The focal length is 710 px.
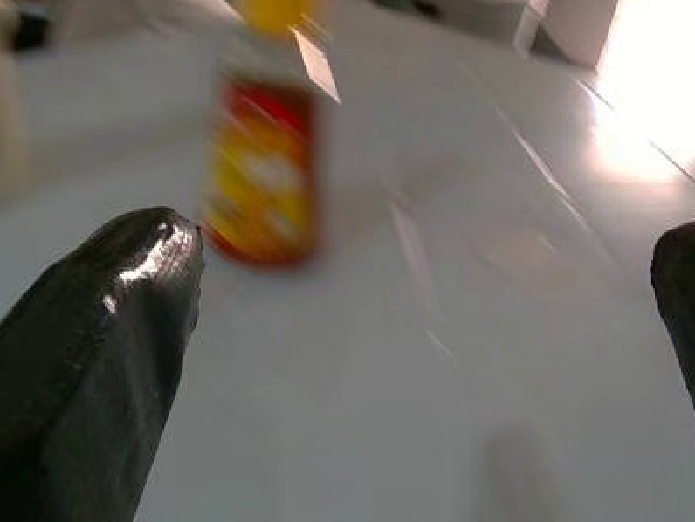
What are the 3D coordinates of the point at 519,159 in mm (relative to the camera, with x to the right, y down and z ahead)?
(115, -68, 466)

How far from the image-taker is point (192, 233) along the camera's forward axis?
0.331ft

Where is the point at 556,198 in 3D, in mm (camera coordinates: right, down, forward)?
(126, -38, 422)

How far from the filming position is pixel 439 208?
38.3cm

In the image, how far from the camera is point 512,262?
34.5 centimetres

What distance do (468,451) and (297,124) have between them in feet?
0.45

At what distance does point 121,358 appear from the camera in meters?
0.07

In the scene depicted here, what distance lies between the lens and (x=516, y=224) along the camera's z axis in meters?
0.38

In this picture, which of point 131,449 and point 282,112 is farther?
point 282,112

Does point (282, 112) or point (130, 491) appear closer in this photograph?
point (130, 491)

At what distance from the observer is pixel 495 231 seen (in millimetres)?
371

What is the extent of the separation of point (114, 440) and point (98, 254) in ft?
0.07

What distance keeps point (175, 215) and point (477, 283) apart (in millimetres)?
242

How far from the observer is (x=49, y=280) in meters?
0.08

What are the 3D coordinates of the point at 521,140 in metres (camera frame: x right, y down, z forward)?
(0.123, -0.086, 0.495)

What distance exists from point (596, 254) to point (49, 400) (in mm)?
343

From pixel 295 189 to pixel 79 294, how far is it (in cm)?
22.6

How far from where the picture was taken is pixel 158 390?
0.290 ft

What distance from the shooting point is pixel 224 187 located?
29.3 cm
